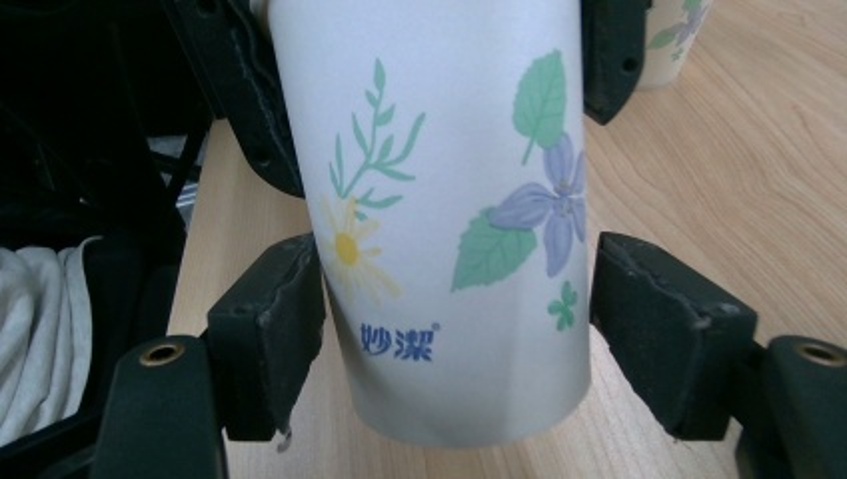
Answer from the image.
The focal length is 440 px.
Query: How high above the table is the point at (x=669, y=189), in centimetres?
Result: Approx. 0.0 cm
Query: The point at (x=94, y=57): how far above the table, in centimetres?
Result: Approx. 5.1 cm
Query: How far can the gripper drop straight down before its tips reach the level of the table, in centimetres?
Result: Approx. 8.1 cm
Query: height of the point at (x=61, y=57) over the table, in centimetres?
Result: Approx. 5.8 cm
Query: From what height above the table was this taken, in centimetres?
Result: Approx. 17.4 cm
